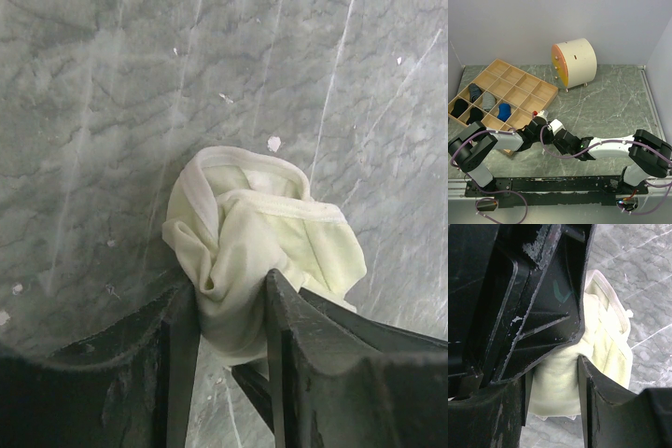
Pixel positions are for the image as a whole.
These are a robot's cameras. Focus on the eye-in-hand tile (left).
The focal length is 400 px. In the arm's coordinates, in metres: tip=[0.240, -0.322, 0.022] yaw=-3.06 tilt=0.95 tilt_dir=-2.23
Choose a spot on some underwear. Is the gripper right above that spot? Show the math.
Underwear: pixel (264, 233)
Where the gripper would land: (213, 266)
Error right in the picture ≈ 0.006 m
Error up in the picture ≈ 0.017 m
Picture right, in the arm's axes = (cos(yaw), sin(yaw)) = (cos(-3.06), sin(-3.06)) = (-0.997, -0.082)
Picture up, in the arm's axes = (-sin(yaw), cos(yaw)) = (0.082, -0.997)
Move = error right × picture right + error up × picture up = 0.006 × (-0.997, -0.082) + 0.017 × (0.082, -0.997) = (-0.005, -0.017) m
New position = tip + move = (0.240, -0.322) + (-0.005, -0.017) = (0.235, -0.339) m
Length of the move = √((-0.005)² + (-0.017)²) = 0.018 m
Lined up (within 0.02 m)? 0.018 < 0.02, so yes
